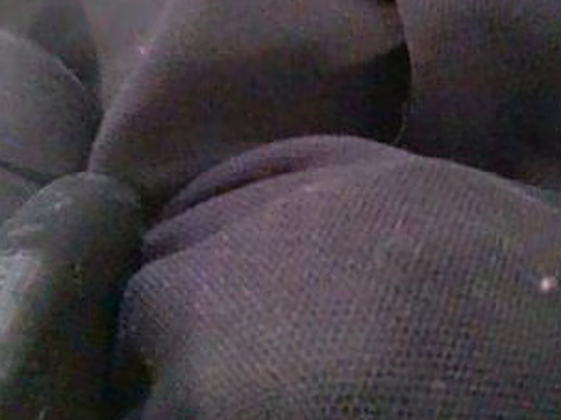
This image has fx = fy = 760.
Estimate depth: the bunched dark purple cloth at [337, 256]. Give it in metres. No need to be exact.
0.07 m
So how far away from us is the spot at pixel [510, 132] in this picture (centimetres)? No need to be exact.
11 cm
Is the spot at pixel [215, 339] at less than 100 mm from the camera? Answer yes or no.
Yes
